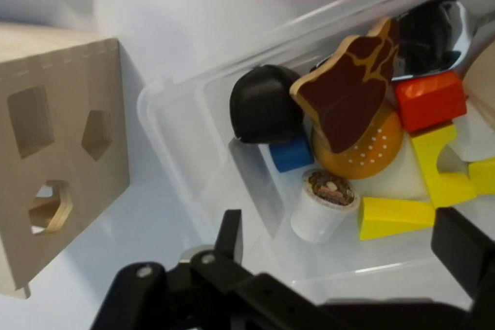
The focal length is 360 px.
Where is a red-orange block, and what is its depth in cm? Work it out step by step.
Pixel: (430, 101)
Opposite edges: (426, 76), (436, 125)
Size in pixels = sqrt((436 - 426)**2 + (125 - 76)**2) = 50 px
Physical size ~ 3.5 cm
Depth = focal length * physical size / size in pixels = 360 * 3.5 / 50 = 25.2 cm
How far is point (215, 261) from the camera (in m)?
0.113
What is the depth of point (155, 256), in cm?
39.8
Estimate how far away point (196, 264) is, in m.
0.112
